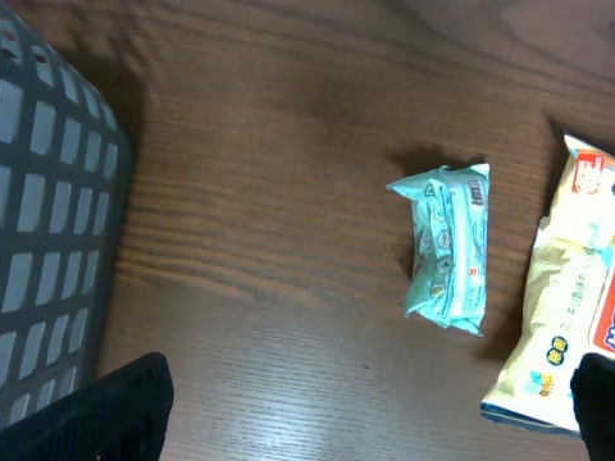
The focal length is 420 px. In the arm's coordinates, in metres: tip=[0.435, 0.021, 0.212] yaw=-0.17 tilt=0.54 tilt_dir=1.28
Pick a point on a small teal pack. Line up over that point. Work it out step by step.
Small teal pack: pixel (446, 192)
Spot straight below the gripper: (343, 299)
Gap right in the picture ≈ 0.067 m
Gap up in the picture ≈ 0.076 m
Picture right, in the arm's axes = (cos(yaw), sin(yaw)) = (cos(-0.17), sin(-0.17)) = (0.986, -0.169)
Picture up, in the arm's axes = (-sin(yaw), cos(yaw)) = (0.169, 0.986)
Move = gap right * picture right + gap up * picture up = 0.067 * (0.986, -0.169) + 0.076 * (0.169, 0.986) = (0.079, 0.064) m
Goal = tip + move = (0.435, 0.021) + (0.079, 0.064) = (0.514, 0.085) m
Distance to move = sqrt(0.079^2 + 0.064^2) = 0.102 m
Already lined up (within 0.02 m)? 0.102 >= 0.02, so no
